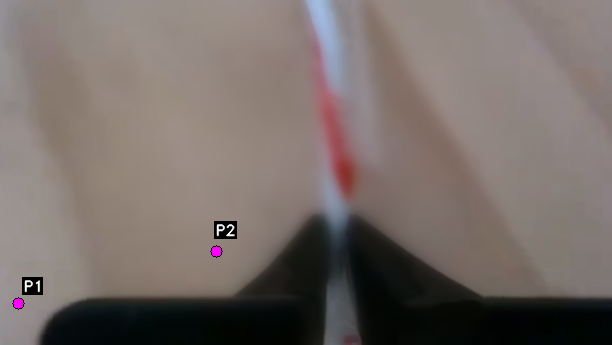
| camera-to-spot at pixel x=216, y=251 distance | 12 cm |
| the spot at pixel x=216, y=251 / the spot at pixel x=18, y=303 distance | 8 cm |
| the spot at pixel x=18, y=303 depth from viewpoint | 12 cm |
